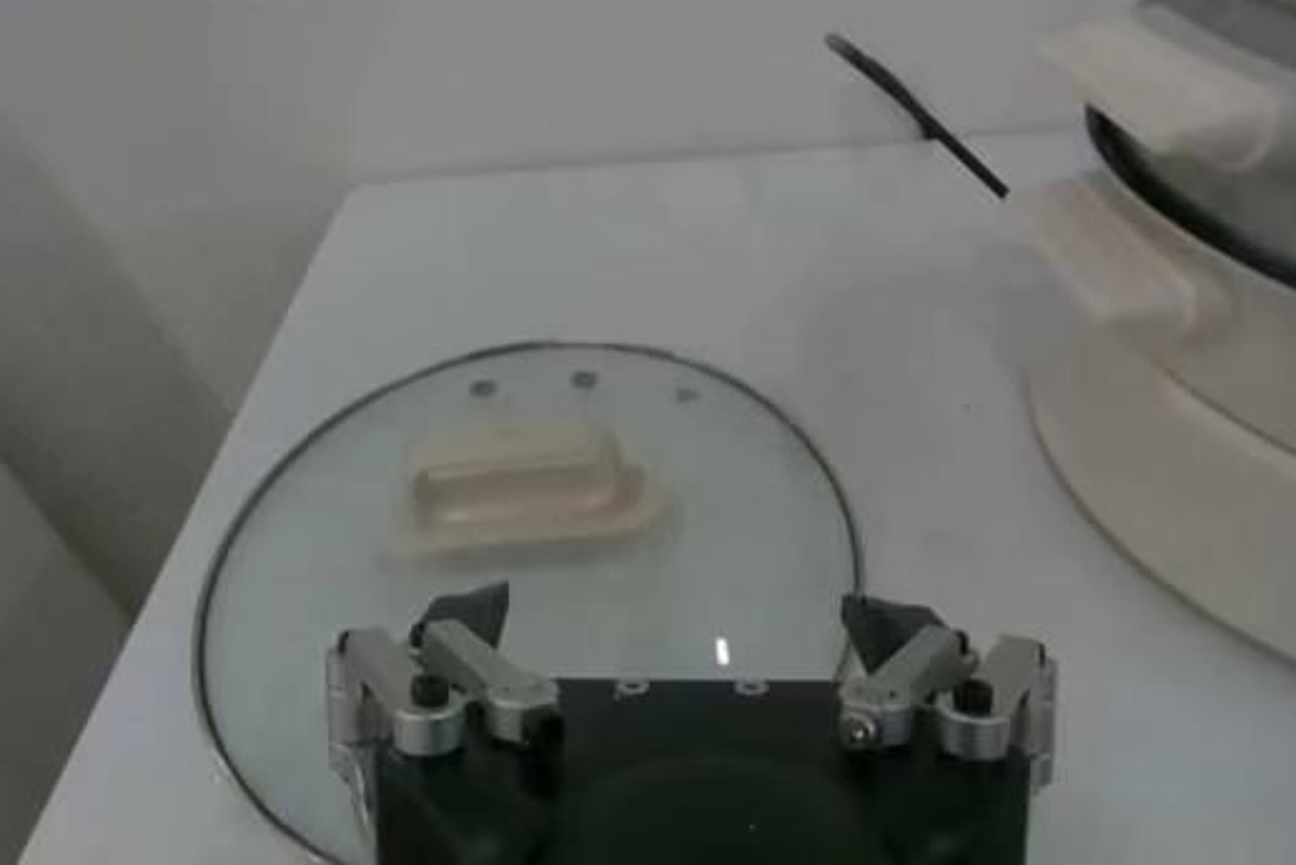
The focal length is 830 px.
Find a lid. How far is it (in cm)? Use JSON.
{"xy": [582, 472], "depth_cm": 33.3}
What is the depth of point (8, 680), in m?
0.62
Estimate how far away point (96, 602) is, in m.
0.73
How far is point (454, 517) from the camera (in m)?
0.34
